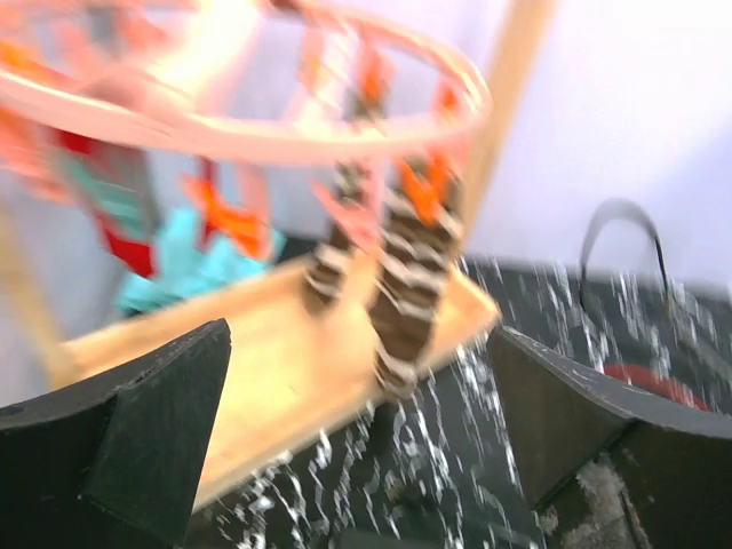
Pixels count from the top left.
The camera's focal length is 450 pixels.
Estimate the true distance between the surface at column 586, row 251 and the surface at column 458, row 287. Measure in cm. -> 30.6 cm.
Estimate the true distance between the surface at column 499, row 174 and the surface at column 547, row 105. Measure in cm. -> 12.6 cm.
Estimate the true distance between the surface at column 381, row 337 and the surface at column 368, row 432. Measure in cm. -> 15.7 cm.
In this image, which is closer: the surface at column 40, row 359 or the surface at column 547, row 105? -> The surface at column 40, row 359.
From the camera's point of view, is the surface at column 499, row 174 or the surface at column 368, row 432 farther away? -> The surface at column 499, row 174.
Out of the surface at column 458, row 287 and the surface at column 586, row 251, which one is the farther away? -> The surface at column 586, row 251.
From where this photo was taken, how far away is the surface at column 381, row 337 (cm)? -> 47.0 cm.
